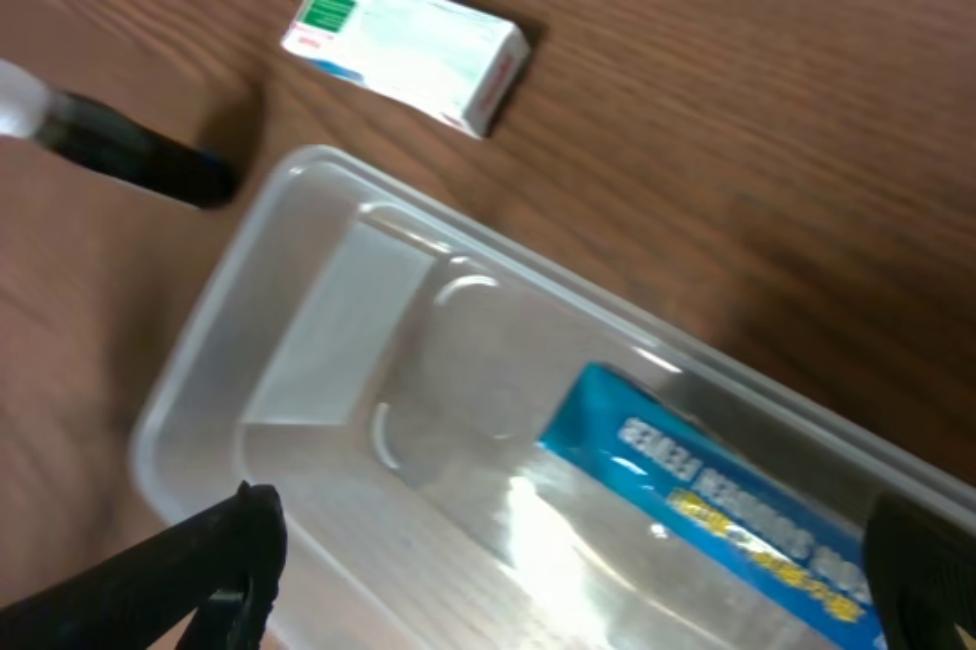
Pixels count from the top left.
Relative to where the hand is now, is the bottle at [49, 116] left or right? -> Left.
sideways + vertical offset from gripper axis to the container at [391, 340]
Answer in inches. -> 3.6 in to the left, 2.2 in down.
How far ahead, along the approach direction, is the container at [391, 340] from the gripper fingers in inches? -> 7.3 in.
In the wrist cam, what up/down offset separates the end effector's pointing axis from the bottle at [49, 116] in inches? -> 1.9 in up.
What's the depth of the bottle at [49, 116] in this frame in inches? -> 9.9 in.
